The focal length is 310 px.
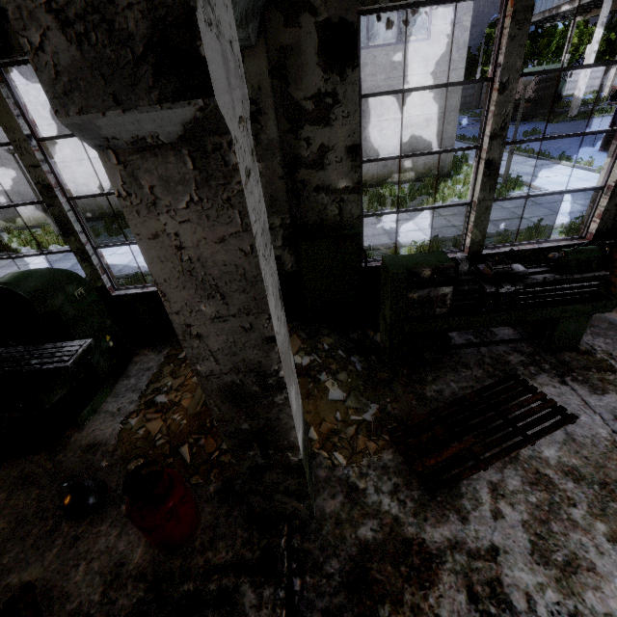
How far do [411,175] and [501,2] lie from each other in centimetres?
1070

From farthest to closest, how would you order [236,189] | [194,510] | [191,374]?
[191,374] > [194,510] > [236,189]

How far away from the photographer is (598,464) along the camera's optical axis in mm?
3135

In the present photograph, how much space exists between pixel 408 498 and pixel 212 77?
3.60 m

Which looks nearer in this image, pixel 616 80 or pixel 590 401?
pixel 590 401

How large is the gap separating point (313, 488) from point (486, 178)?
183 inches

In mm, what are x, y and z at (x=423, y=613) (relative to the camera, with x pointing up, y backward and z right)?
(-2355, -2381, 889)

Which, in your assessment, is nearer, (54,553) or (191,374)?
(54,553)

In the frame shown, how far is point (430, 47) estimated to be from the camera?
11.4 m

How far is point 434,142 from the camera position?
13.1m

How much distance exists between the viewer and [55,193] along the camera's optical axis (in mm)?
4391

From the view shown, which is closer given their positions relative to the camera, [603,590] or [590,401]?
[603,590]

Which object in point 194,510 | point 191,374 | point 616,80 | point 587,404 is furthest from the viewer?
point 616,80

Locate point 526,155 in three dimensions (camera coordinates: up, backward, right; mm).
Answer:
(7755, -15656, 11082)

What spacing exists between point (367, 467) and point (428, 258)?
2.57 m

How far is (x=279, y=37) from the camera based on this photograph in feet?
11.6

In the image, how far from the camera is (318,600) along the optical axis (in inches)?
99.0

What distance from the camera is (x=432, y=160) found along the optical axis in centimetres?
1346

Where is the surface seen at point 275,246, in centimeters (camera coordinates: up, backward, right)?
(94, -466, -50)

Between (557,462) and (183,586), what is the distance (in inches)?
149

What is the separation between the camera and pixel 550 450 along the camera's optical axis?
330cm

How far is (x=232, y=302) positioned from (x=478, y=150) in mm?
4479

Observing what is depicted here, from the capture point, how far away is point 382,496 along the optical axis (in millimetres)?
3113
